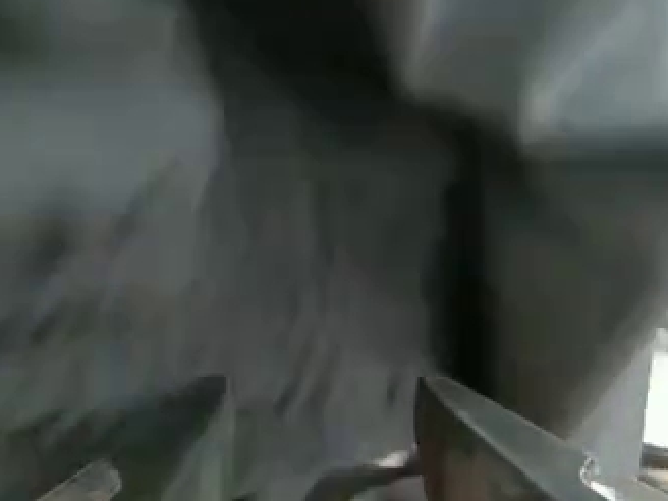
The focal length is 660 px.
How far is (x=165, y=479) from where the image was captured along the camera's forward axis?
0.066 metres

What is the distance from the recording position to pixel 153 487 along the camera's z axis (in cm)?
6.4

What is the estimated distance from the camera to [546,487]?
0.068 m

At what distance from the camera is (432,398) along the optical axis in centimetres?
9.8

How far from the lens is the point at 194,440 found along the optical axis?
0.251 ft
